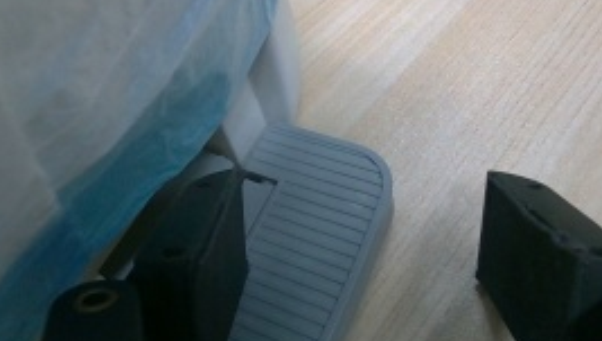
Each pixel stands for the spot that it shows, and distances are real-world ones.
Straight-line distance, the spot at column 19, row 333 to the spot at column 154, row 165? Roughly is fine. They're about 0.03 m apart.
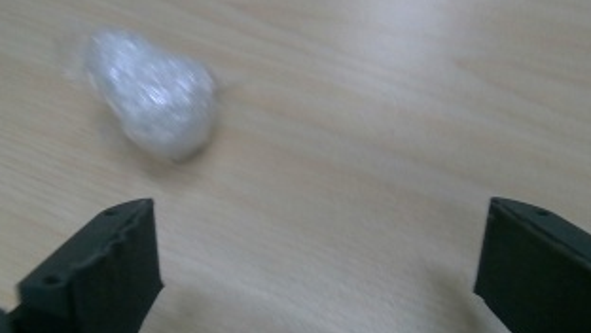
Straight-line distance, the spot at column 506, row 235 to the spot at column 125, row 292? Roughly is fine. They're about 0.07 m apart.
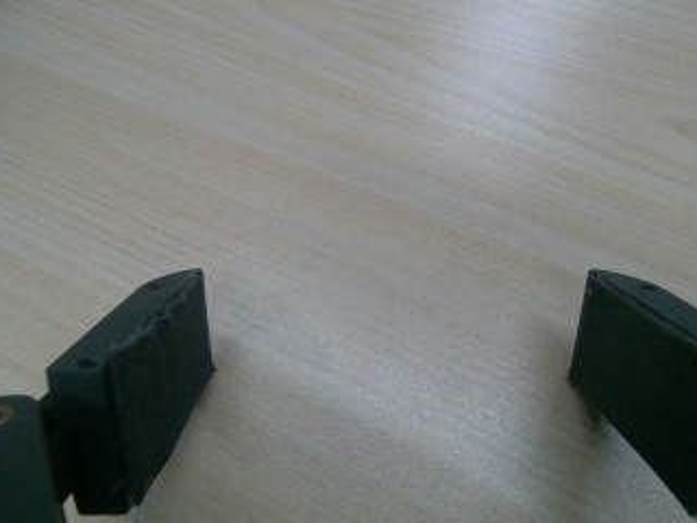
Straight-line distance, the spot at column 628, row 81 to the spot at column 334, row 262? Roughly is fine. They're about 0.11 m apart.
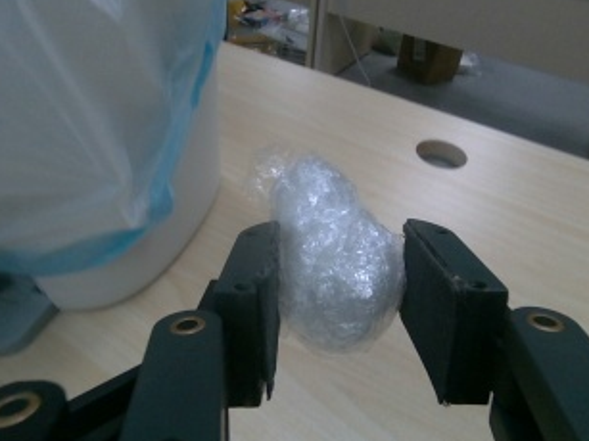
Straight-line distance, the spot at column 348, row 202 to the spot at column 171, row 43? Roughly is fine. They're about 0.13 m apart.
